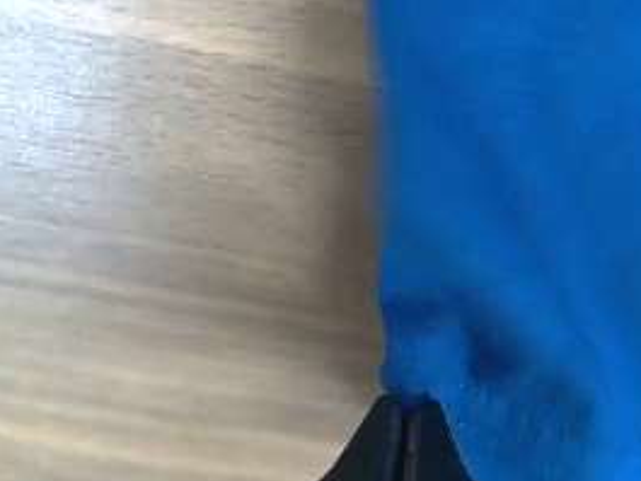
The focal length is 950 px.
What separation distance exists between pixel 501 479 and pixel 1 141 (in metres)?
0.100

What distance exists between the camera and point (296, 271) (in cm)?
15.6

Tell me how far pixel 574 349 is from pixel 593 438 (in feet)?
0.066

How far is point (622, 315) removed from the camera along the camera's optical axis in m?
0.161

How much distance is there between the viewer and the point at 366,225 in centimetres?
15.3

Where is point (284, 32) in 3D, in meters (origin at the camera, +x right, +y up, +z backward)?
(-0.005, 0.030, -0.140)

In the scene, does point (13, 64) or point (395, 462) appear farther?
point (13, 64)

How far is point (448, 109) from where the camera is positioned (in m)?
0.144

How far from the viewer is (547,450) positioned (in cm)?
16.7

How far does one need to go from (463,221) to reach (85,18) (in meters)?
0.062

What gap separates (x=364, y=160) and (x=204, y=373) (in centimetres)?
4.6

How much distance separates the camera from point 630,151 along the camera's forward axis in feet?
0.486

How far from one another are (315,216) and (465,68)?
0.033m

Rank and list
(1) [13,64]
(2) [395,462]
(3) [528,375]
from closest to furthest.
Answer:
(2) [395,462], (1) [13,64], (3) [528,375]

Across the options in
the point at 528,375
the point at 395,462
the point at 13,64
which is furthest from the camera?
the point at 528,375

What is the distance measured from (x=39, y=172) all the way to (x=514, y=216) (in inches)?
2.85

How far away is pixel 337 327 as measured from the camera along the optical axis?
0.530ft

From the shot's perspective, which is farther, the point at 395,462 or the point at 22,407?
the point at 22,407

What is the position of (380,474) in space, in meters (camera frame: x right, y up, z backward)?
(0.007, -0.027, -0.108)

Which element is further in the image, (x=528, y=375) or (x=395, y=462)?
(x=528, y=375)

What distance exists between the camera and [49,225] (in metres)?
0.151

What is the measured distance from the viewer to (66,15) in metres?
0.137

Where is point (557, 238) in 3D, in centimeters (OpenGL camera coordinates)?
(3.9, 0.0, -15.4)
